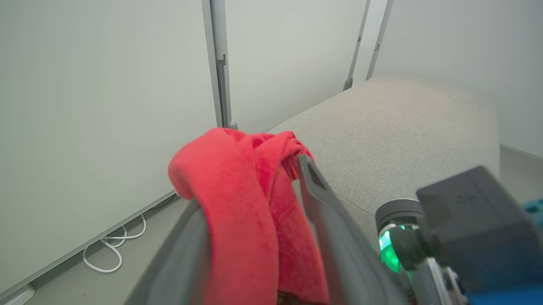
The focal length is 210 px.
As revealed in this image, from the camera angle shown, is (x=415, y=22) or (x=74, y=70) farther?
(x=415, y=22)

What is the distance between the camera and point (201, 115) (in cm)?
71.0

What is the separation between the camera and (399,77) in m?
1.033

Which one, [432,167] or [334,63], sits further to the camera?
[334,63]

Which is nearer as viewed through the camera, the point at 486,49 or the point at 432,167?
the point at 432,167

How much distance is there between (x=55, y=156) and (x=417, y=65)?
1.624m

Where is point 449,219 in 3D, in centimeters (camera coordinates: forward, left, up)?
(6.9, -6.1, -2.5)

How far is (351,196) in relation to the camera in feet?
1.328

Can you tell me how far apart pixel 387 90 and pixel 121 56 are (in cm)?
88.4

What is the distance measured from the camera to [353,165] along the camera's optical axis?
0.451 meters

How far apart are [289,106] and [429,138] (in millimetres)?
676

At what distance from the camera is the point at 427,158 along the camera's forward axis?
1.521ft

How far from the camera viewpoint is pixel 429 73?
3.828 feet

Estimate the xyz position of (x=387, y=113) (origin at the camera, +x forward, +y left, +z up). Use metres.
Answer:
(0.640, -0.357, 0.101)

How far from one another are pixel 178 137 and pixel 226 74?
0.880ft

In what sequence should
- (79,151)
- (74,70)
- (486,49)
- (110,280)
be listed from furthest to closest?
(486,49), (110,280), (79,151), (74,70)

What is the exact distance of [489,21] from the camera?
890 millimetres

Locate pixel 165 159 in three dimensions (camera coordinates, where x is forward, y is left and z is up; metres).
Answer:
(0.669, 0.348, -0.043)

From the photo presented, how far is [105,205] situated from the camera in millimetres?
577

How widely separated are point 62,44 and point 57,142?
21.2cm

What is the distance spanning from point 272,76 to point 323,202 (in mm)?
890

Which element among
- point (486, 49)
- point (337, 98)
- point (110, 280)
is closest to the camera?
point (110, 280)

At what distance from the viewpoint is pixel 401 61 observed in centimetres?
125.7
